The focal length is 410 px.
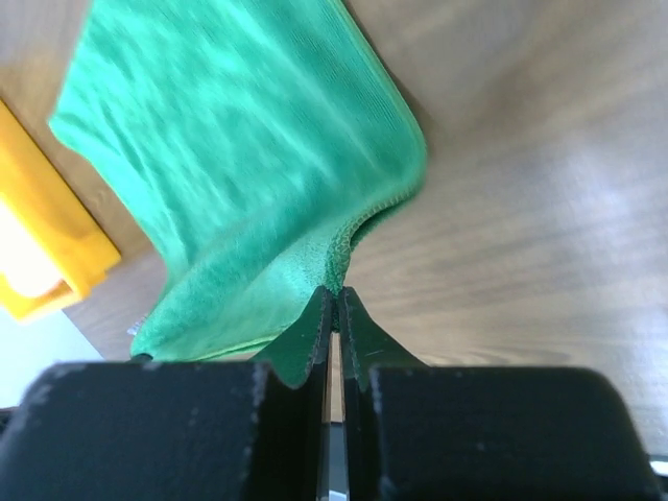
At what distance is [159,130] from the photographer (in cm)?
28.3

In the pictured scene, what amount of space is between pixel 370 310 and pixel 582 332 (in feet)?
0.415

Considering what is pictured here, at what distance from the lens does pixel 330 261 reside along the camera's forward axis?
0.173 m

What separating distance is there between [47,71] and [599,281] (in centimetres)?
42.2

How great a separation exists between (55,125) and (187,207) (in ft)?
0.470

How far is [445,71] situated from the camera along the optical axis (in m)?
0.175

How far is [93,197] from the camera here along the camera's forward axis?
40.7 centimetres

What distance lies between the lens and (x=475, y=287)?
22.5cm

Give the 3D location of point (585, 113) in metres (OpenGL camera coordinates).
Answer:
(0.094, 0.051, -0.157)

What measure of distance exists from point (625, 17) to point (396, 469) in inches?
6.62

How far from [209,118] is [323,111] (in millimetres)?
87

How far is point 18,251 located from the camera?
513 millimetres

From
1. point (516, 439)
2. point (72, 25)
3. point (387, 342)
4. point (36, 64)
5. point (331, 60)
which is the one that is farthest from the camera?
point (36, 64)

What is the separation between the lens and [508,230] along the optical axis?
0.649ft

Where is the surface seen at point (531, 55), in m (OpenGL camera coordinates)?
(0.073, 0.073, -0.156)

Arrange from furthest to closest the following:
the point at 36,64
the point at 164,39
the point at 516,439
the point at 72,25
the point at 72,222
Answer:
1. the point at 72,222
2. the point at 36,64
3. the point at 72,25
4. the point at 164,39
5. the point at 516,439

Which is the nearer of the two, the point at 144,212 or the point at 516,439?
the point at 516,439

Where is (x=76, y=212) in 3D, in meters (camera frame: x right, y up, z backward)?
(-0.274, 0.034, -0.412)

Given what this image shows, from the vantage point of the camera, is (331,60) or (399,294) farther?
(399,294)

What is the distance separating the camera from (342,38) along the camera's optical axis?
184 millimetres

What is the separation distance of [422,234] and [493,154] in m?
0.059

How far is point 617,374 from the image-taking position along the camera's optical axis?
0.685 feet

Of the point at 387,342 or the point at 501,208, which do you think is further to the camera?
the point at 501,208
